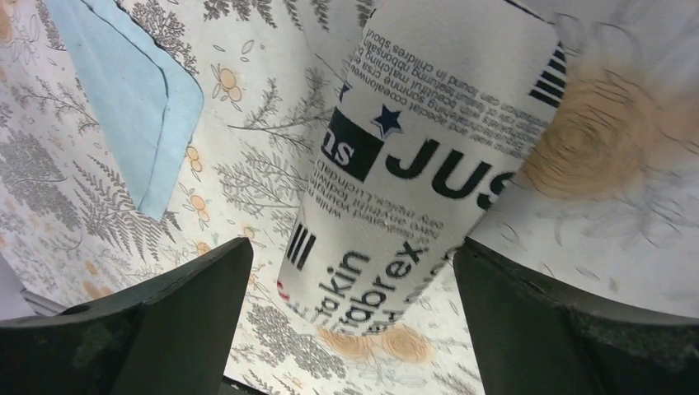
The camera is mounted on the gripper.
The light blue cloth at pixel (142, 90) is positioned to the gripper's left.
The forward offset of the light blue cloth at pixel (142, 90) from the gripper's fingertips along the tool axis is 99 mm.
